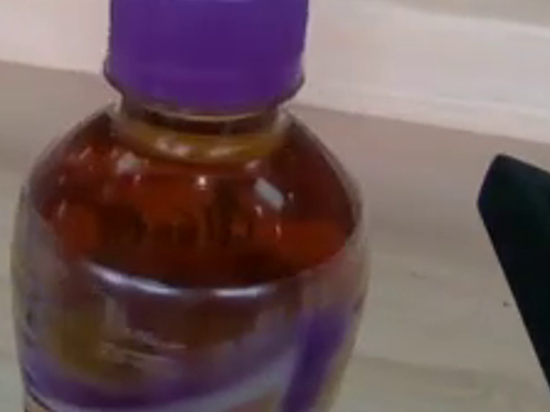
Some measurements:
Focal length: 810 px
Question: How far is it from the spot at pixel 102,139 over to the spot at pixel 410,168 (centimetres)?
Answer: 37.8

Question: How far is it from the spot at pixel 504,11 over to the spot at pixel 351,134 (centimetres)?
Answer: 10.5

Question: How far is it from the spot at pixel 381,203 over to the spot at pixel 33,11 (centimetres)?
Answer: 26.4

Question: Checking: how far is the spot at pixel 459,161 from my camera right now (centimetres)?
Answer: 49.1

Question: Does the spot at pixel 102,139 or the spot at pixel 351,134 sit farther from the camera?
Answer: spot at pixel 351,134

